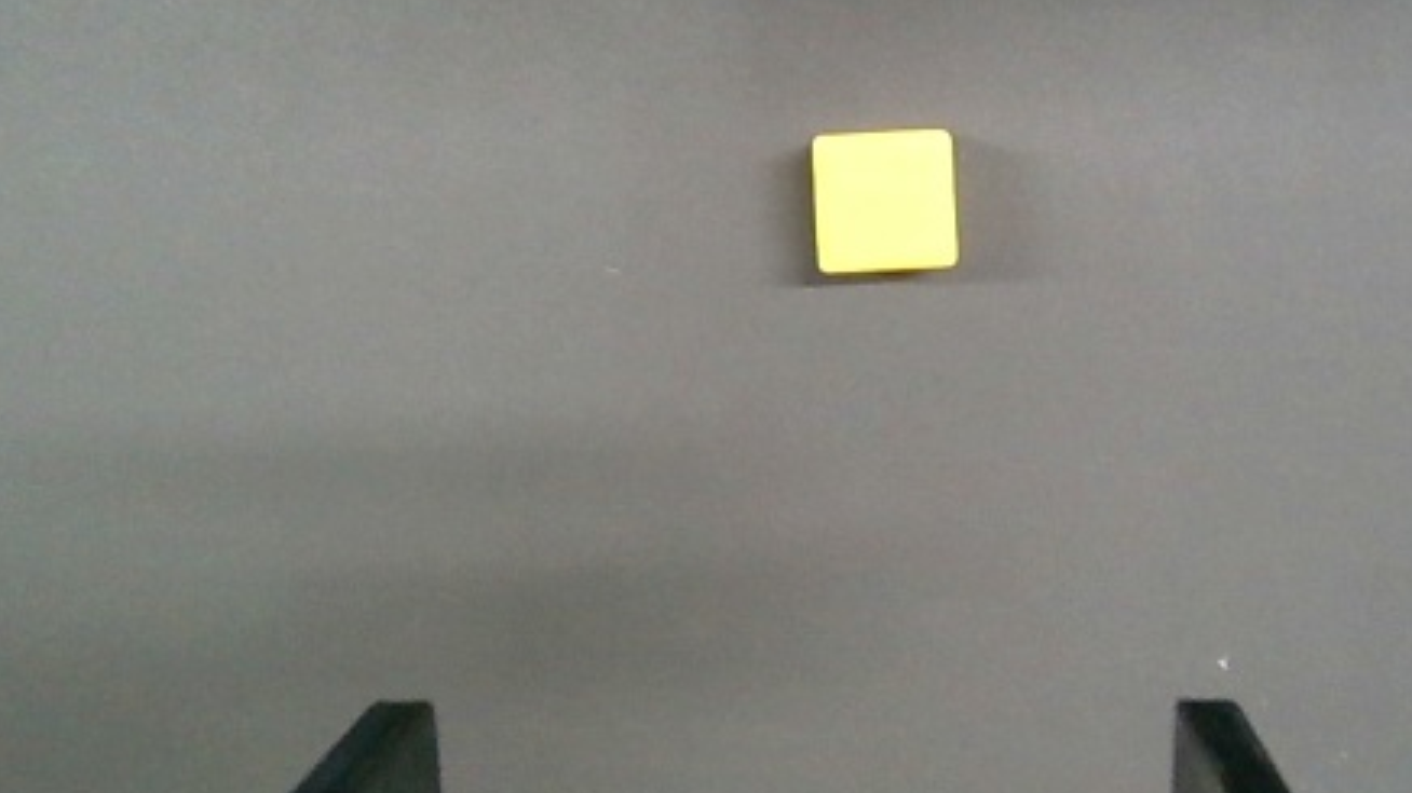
Question: Quick one: is the block under 20 millimetres wide?
Answer: No

Question: Camera distance of the block in millimeters? A rough figure will do. Spell it out.
Answer: Four hundred fifty-four millimetres

